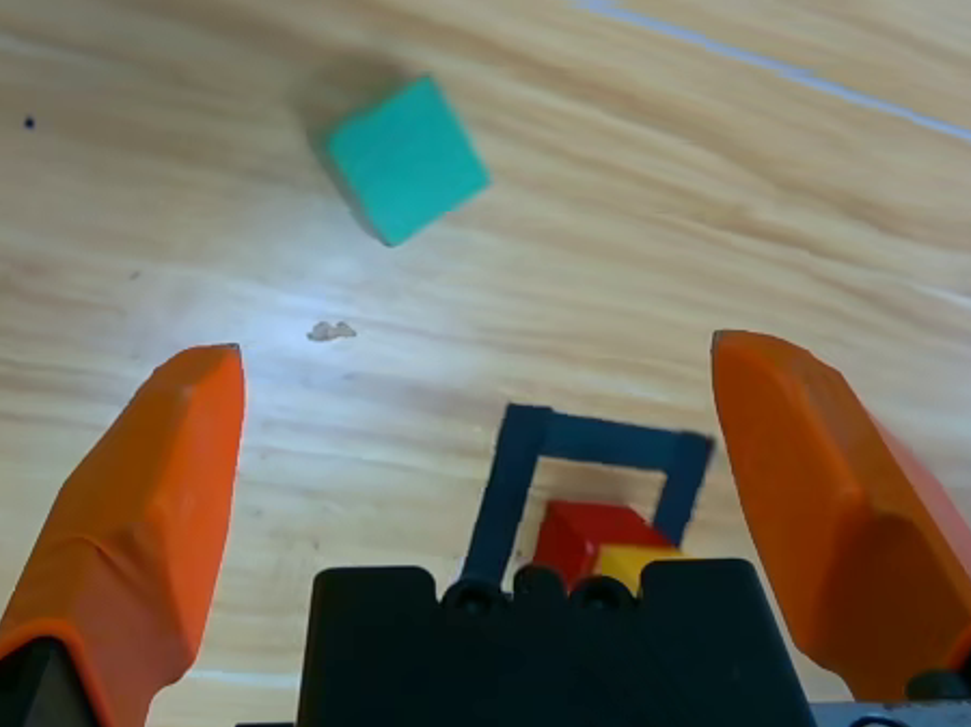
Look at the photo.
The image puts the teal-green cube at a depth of 10.4in.
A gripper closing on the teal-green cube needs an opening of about 1.6in.
